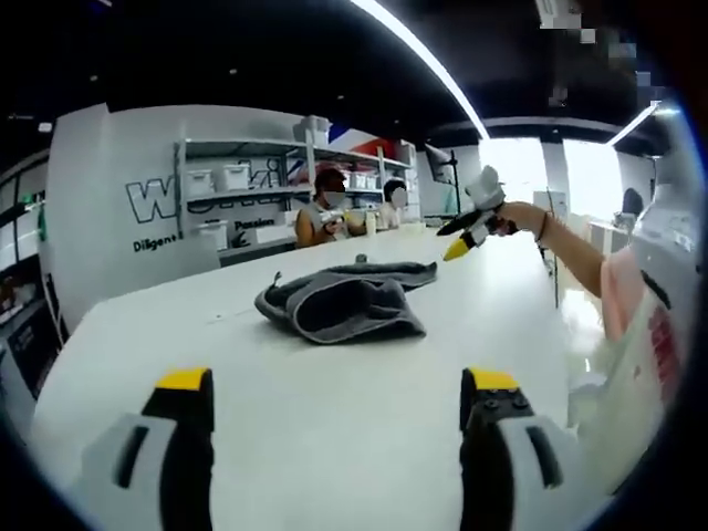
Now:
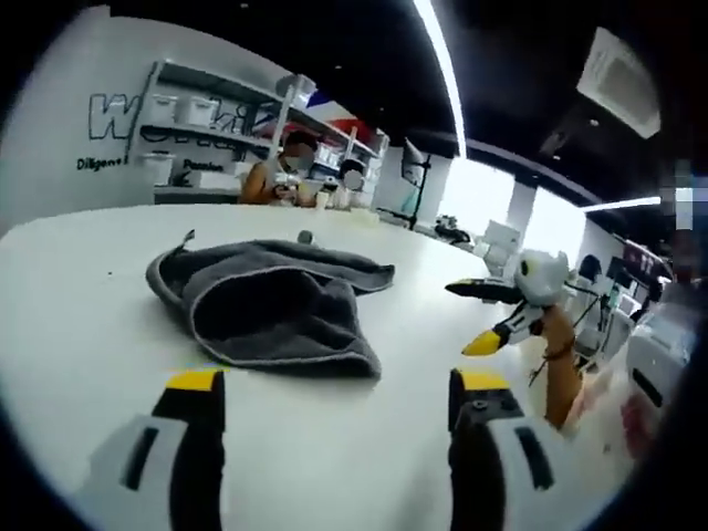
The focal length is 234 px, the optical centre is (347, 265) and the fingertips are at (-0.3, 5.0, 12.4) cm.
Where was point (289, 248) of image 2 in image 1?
[350, 268]
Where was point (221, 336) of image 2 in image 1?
[317, 328]
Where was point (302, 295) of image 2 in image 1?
[363, 294]
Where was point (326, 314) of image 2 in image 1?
[381, 302]
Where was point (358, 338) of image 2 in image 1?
[403, 311]
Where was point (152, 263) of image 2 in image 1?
[257, 297]
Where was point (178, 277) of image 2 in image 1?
[278, 302]
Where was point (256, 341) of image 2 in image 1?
[339, 326]
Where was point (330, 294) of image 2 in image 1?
[382, 290]
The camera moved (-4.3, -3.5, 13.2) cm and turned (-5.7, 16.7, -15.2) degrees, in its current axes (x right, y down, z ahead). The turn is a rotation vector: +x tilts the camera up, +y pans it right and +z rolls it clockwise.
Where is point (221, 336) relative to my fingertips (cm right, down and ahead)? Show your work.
Match in image 1: (317, 328)
Lens distortion: too large to triangulate
Estimated depth ≈ 20.5 cm
Right of the camera ≈ -12.8 cm
Down from the camera ≈ 7.2 cm
Offset = (right, down, depth) - fingertips = (-12.8, 7.2, 20.5) - (-0.3, 5.0, 12.4) = (-12.5, 2.2, 8.1) cm
If I closed now, would that point be between the fingertips? no
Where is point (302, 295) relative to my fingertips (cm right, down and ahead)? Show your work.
Match in image 1: (363, 294)
Lens distortion: small
Without the rotation = (363, 294) rotated by (5.7, -16.7, 15.2) degrees = (289, 265)
Shift in y = 265 - 295 = -30 px
Pixels from centre = 265 - 265 = 0 px
Depth = (focal length * move down - pixels from centre * move ahead) / shift = (234 * (-3.5) - 0 * 13.2) / (-30) = (-819 - 0) / (-30) = -819 / (-30) = 27.3 cm
Right of the camera ≈ -5.4 cm
Down from the camera ≈ 3.6 cm
Offset = (right, down, depth) - fingertips = (-5.4, 3.6, 27.3) - (-0.3, 5.0, 12.4) = (-5.1, -1.4, 14.9) cm
If I closed now, would that point be between the fingertips? no
